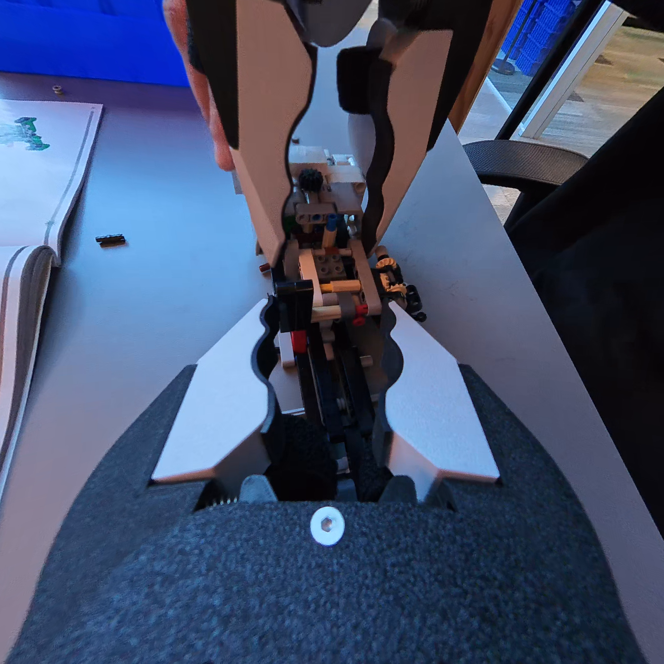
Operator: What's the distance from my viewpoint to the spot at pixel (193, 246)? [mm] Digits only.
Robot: 207
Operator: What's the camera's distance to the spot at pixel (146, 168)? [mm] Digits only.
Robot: 237
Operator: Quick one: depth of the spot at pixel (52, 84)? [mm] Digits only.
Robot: 271
